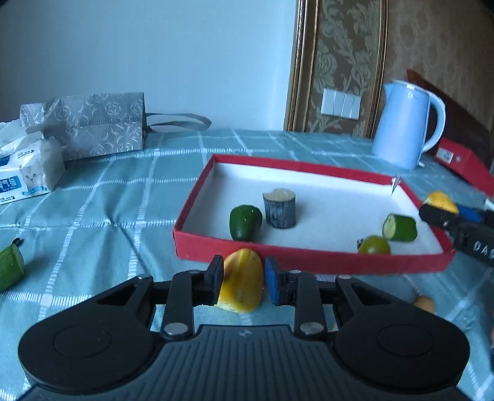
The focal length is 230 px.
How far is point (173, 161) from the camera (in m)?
0.390
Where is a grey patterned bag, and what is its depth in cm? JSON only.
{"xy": [93, 123], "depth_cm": 36.3}
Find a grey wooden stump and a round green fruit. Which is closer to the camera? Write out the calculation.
Grey wooden stump: at (279, 208), depth: about 24.1 cm
Round green fruit: at (374, 246), depth: about 19.8 cm
Depths: 19.8 < 24.1
Closer: round green fruit
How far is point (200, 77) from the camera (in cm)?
61.3
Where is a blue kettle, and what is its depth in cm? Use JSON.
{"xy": [404, 126], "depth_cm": 47.9}
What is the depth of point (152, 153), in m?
0.413
